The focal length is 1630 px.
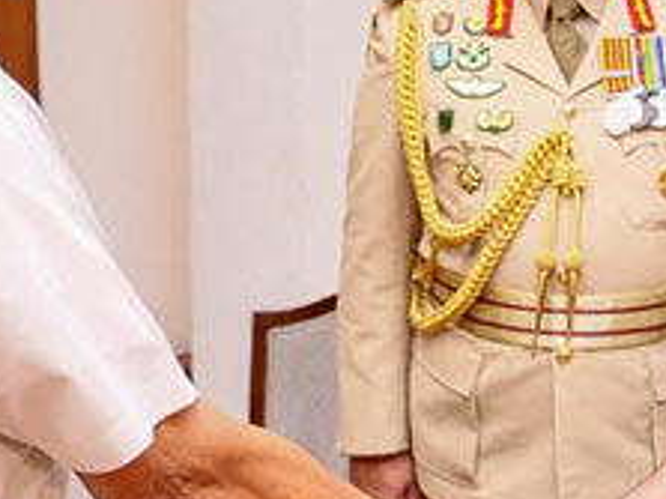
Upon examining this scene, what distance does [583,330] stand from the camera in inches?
86.2

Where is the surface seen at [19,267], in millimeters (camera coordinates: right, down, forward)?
(-212, 11, 1132)

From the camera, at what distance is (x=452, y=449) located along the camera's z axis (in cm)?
227

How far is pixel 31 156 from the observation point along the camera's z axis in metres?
1.16

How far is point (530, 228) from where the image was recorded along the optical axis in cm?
220

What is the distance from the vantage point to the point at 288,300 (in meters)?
3.42

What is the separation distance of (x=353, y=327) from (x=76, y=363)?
122 centimetres

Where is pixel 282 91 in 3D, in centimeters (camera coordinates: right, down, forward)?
(-10, -32, 334)

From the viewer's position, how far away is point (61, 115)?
3795 mm

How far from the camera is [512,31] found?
2283 mm

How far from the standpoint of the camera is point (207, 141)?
3.56 metres

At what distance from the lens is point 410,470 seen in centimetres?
237

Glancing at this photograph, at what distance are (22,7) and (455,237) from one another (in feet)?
5.66

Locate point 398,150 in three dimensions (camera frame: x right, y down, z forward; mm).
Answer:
(94, -141, 2321)

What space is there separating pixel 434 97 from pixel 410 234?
0.70 ft
